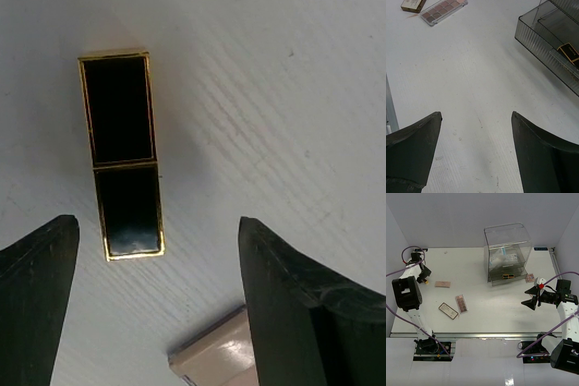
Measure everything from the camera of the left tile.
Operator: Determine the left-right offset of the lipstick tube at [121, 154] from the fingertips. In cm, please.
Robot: 1.2 centimeters to the left.
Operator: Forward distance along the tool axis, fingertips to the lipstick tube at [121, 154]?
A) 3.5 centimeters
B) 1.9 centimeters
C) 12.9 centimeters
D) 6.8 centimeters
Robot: B
